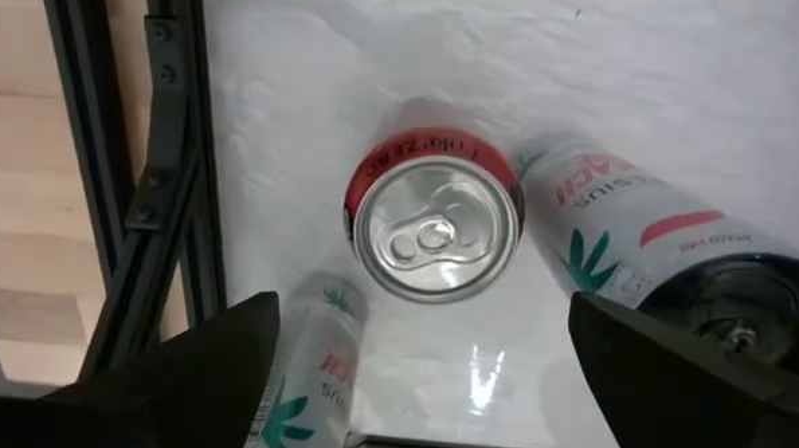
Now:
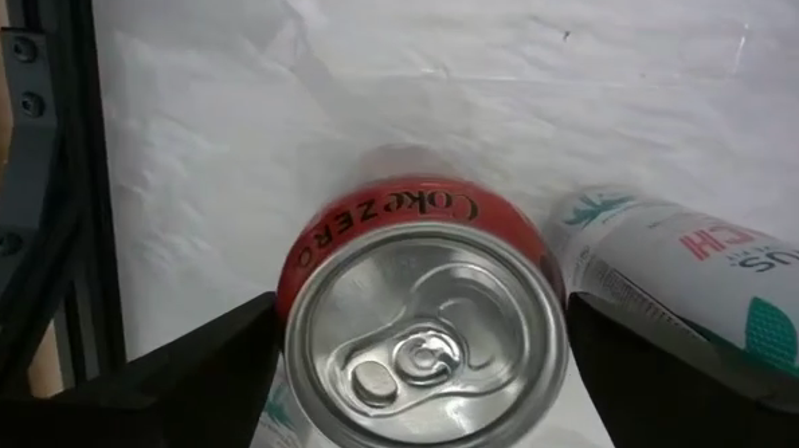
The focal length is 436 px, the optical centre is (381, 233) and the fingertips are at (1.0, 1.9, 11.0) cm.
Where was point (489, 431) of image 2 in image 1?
[468, 285]
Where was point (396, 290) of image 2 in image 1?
[422, 195]
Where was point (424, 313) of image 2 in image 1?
[437, 210]
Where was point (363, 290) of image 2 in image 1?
[402, 194]
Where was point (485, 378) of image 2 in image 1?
[469, 252]
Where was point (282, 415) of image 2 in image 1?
[347, 307]
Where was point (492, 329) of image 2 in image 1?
[477, 222]
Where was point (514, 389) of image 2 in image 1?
[486, 260]
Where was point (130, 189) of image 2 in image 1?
[228, 137]
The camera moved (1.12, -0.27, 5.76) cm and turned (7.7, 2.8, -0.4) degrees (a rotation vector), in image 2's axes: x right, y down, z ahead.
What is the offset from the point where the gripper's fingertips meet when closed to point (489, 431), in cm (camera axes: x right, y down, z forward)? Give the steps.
Same point in image 1: (468, 285)
Lens distortion: small
With the camera's turn undone = (468, 285) rotated by (-7.7, -2.8, 0.4) degrees = (447, 346)
Disparity in y = 346 - 431 = -85 px
Pixels from centre = 346 - 233 = 113 px
Depth = (focal length · move down - pixels from centre · move ahead) / disparity = (436 · (-0.27) - 113 · 5.76) / (-85) = (-117.72 - 650.88) / (-85) = -768.6 / (-85) = 9.0 cm
Right of the camera = (x - centre x) · depth / focal length = (489 - 381) · 9.0 / 436 = 2.2 cm
Down from the camera = (y - centre y) · depth / focal length = (431 - 233) · 9.0 / 436 = 4.1 cm
From the fingertips = (right, down, depth) - fingertips = (2.2, 4.1, 9.0) - (1.0, 1.9, 11.0) = (1.2, 2.2, -2.0) cm
Between the fingers? maybe
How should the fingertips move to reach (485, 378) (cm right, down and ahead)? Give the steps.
Same point in image 1: (469, 252)
Lens distortion: small
With the camera's turn undone = (469, 252) rotated by (-7.7, -2.8, 0.4) degrees = (448, 312)
Disparity in y = 312 - 378 = -66 px
Pixels from centre = 312 - 233 = 79 px
Depth = (focal length · move down - pixels from centre · move ahead) / disparity = (436 · (-0.27) - 79 · 5.76) / (-66) = (-117.72 - 455.04) / (-66) = -572.76 / (-66) = 8.7 cm
Right of the camera = (x - centre x) · depth / focal length = (485 - 381) · 8.7 / 436 = 2.1 cm
Down from the camera = (y - centre y) · depth / focal length = (378 - 233) · 8.7 / 436 = 2.9 cm
From the fingertips = (right, down, depth) - fingertips = (2.1, 2.9, 8.7) - (1.0, 1.9, 11.0) = (1.1, 1.0, -2.3) cm
Between the fingers? yes
